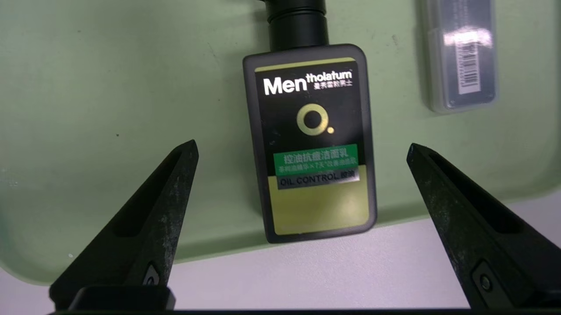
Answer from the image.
[request] Distance from the green tray at pixel (109,87) to the spot at pixel (534,29)? (Unit: cm) Just the number.
[reply] 26.8
[request] So how far away from us is the spot at pixel (215,175) in this picture? (Unit: cm) Just the number.
[reply] 18.3
[request] Which is the more distant of the spot at pixel (235,184) and the spot at pixel (143,221)?
[reply] spot at pixel (235,184)
[request] Please tell me the depth of the spot at pixel (406,278) as seen from the camera. (Unit: cm) Just the number.
[reply] 20.1
[request] How far away does the white table at pixel (307,271) sit from the point where this was shot? (Unit: cm) Just the number.
[reply] 19.7
